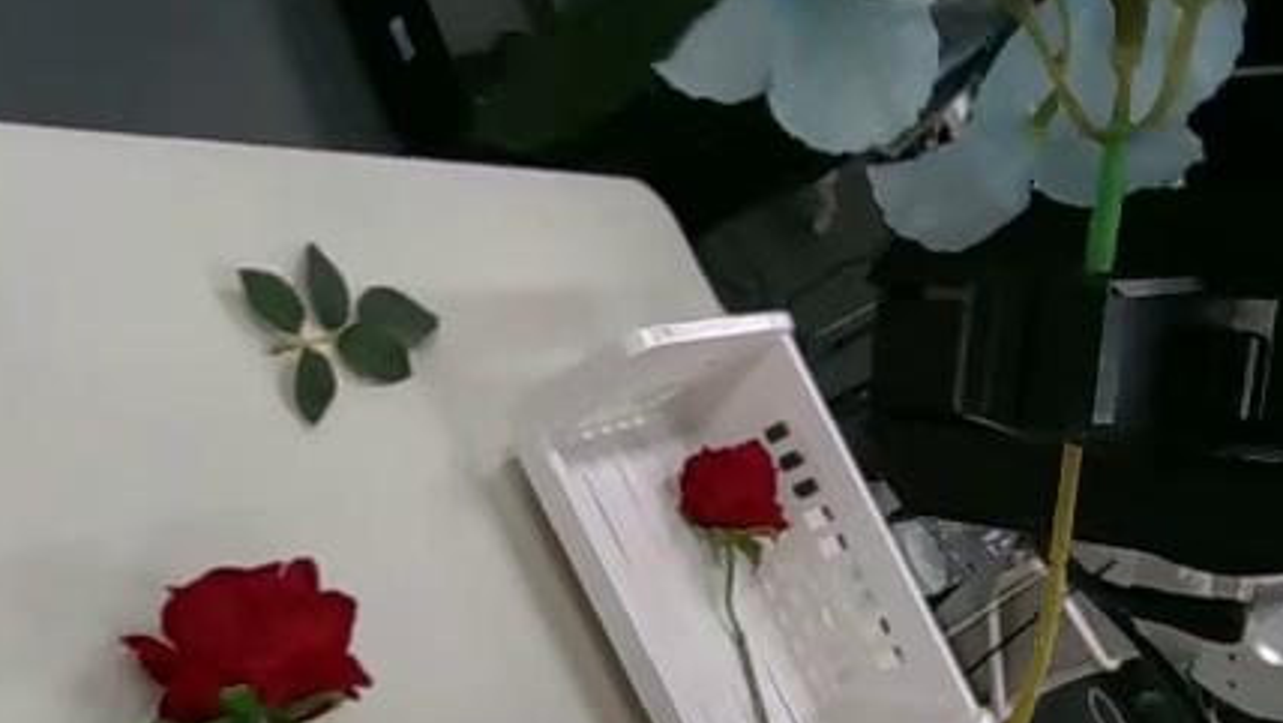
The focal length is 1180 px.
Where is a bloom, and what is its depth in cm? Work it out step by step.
Position in the image: (277, 631)
Edges: (139, 657), (352, 625)
Apparent span = sqrt((352 - 139)**2 + (657 - 625)**2) = 215 px
Real span ~ 8.5 cm
Distance = focal length * real span / apparent span = 1180 * 8.5 / 215 = 46.7 cm
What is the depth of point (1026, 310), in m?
0.17
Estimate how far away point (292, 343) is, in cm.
64.6
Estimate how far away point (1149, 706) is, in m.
4.35
